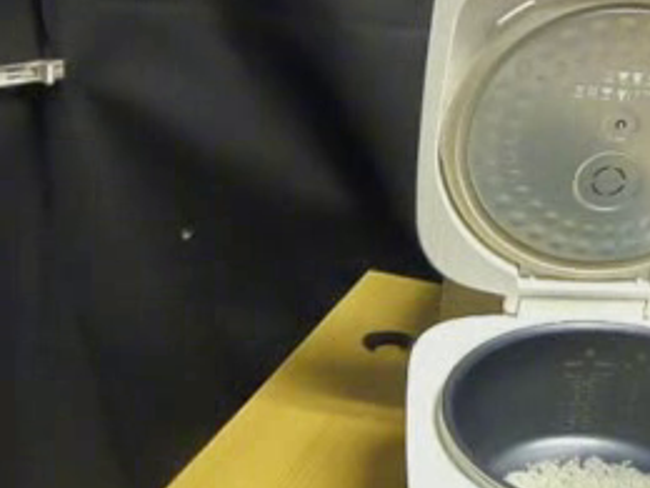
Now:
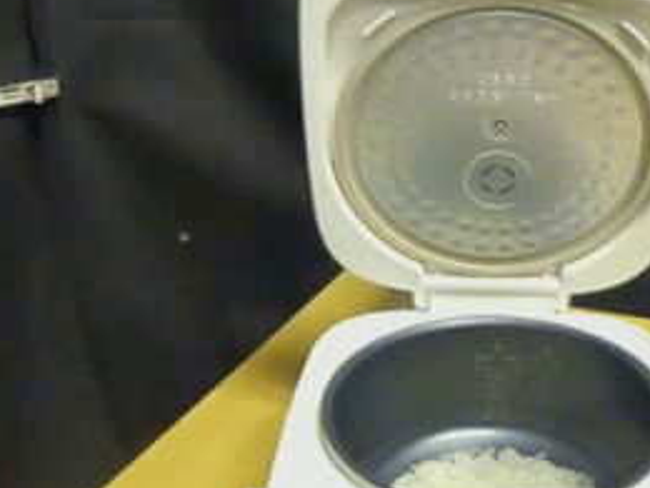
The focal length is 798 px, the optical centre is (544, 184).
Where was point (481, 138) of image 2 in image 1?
[599, 138]
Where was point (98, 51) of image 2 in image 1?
[109, 33]
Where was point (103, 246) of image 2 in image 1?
[102, 241]
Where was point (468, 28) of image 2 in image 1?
[604, 23]
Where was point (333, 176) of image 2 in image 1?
[439, 172]
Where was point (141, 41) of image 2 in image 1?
[156, 25]
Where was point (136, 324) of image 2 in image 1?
[132, 324]
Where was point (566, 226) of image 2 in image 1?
out of view
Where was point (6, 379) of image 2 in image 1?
out of view
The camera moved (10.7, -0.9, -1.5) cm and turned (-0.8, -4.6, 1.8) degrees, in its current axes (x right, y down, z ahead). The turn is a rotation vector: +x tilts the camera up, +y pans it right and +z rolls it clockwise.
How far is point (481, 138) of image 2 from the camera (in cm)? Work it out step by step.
Match in image 1: (599, 138)
Lens distortion: small
Corrected for the turn = (599, 138) rotated by (0.8, 4.6, -1.8) degrees = (662, 124)
Shift in x = 662 - 481 = 181 px
Pixels from centre = 662 - 544 = 118 px
Depth = (focal length * move right - pixels from centre * move ahead) / shift = (798 * 10.7 - 118 * (-1.5)) / 181 = (8538.6 - (-177)) / 181 = 8715.6 / 181 = 48.2 cm
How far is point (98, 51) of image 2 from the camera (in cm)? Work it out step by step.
Match in image 1: (109, 33)
Lens distortion: too large to triangulate
Depth by eye ≈ 85.9 cm
